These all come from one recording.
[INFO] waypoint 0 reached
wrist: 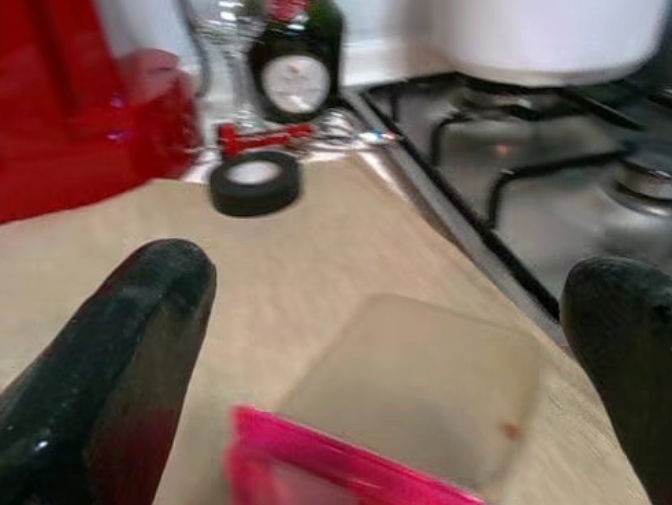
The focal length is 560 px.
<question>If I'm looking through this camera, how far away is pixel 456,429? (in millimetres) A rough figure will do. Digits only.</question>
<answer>229</answer>
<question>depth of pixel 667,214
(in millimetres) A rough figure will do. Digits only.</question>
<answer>333</answer>
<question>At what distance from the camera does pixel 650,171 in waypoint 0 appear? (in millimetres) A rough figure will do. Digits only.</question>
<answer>335</answer>
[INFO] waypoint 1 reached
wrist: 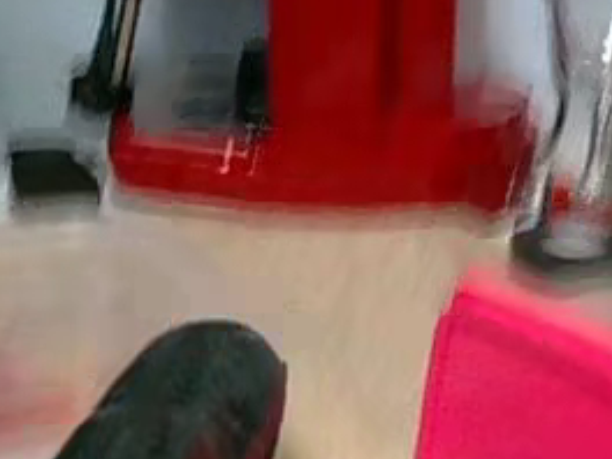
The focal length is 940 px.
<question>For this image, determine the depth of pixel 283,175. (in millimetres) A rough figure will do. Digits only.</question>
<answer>580</answer>
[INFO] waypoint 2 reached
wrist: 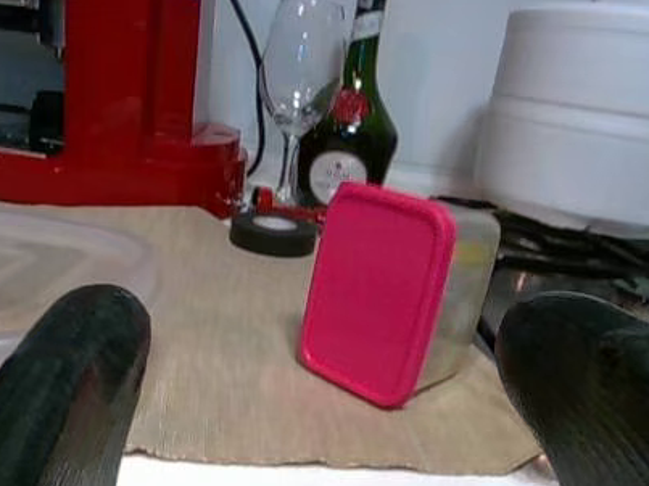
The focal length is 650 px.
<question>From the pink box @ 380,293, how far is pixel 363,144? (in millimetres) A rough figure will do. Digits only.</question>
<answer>376</answer>
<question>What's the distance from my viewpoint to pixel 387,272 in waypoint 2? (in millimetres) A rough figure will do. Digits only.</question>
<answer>293</answer>
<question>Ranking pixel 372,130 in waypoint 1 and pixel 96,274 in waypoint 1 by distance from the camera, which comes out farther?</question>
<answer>pixel 372,130 in waypoint 1</answer>
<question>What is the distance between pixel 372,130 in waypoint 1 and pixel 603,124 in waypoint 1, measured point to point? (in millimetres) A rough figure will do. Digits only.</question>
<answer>163</answer>
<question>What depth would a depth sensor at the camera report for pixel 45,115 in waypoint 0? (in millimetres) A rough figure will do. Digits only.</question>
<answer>382</answer>
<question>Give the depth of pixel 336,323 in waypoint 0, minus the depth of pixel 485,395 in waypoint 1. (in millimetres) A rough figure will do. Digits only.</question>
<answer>86</answer>
